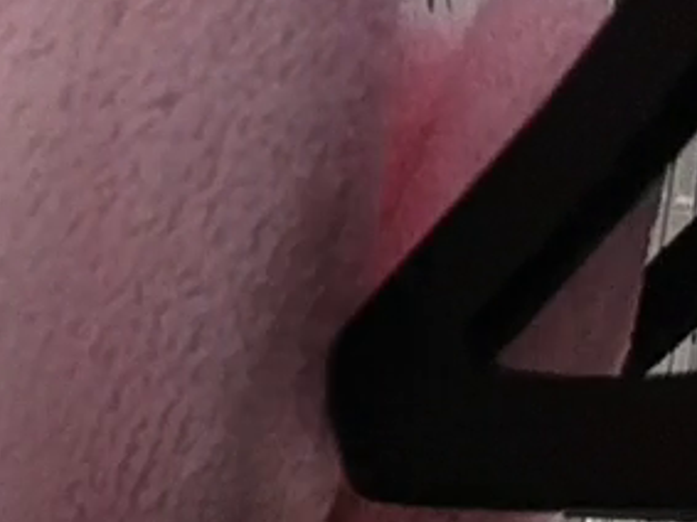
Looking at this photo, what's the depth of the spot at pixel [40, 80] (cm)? around 6.7 cm
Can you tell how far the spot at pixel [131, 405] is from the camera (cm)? around 7.3 cm
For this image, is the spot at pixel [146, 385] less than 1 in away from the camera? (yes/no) no
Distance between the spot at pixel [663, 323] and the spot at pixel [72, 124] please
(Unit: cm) around 7.6 cm
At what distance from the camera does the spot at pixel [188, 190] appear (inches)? around 3.1 in
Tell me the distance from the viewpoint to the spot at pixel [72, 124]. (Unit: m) around 0.069 m
